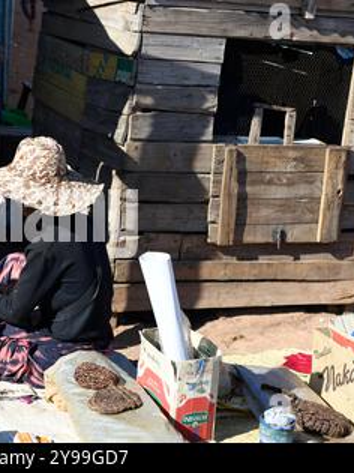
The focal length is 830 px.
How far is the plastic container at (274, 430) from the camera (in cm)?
381.6
